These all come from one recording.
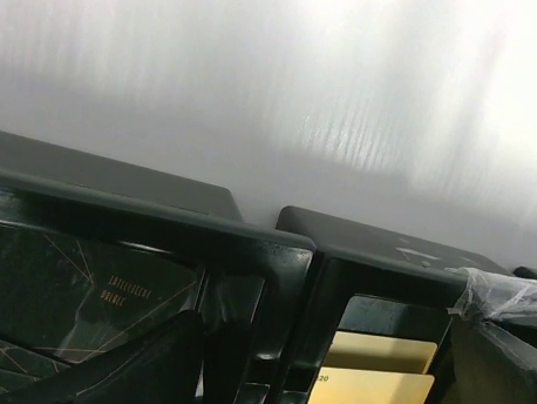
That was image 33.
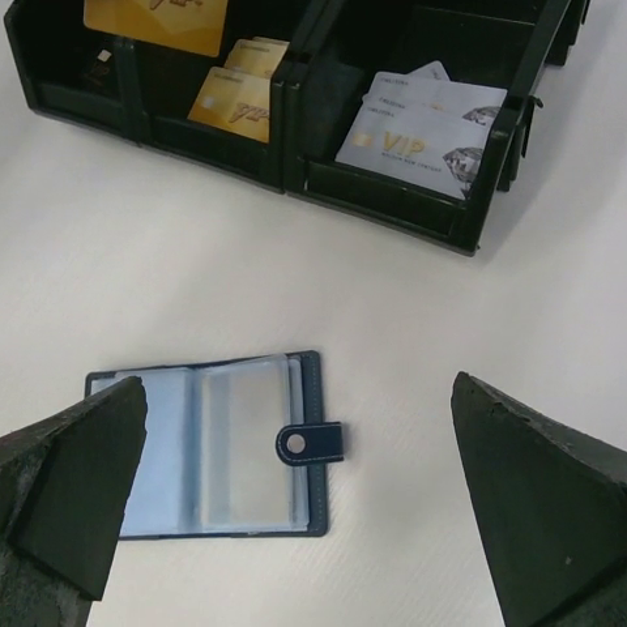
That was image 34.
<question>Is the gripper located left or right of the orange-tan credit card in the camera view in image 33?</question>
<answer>left</answer>
